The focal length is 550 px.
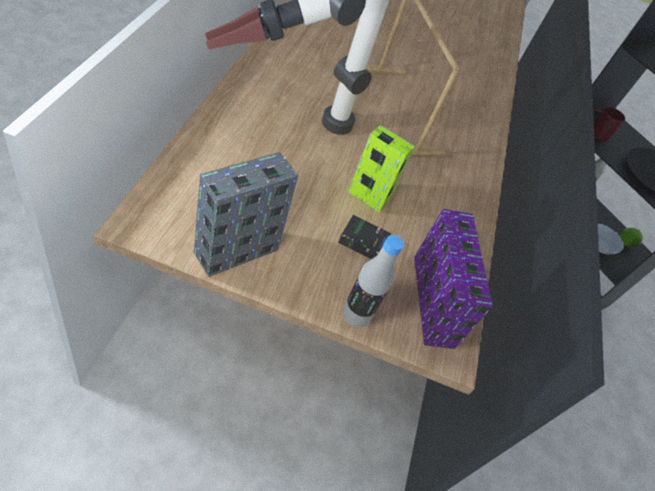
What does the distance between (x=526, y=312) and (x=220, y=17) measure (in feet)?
3.79

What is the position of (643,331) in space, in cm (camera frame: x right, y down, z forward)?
(133.0, 36.0, 231.6)

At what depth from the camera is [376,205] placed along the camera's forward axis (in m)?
1.26

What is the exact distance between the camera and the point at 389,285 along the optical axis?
0.96 m

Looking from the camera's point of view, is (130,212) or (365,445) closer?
(130,212)

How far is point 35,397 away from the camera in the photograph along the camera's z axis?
5.208 feet

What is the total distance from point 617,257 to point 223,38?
1.75 m

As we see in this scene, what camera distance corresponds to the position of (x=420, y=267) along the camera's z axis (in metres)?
1.16

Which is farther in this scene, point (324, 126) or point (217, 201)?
point (324, 126)

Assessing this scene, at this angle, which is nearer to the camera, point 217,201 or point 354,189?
point 217,201

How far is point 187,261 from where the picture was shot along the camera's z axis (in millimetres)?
1062

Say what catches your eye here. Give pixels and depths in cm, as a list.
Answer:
- box (242, 212): 95.0 cm

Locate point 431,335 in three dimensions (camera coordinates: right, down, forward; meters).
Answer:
(0.196, 0.170, 1.045)

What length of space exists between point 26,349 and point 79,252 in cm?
58.5

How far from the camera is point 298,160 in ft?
4.29

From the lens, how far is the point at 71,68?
2.47 m

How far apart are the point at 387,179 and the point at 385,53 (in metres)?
0.56

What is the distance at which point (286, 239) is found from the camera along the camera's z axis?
115.4 centimetres
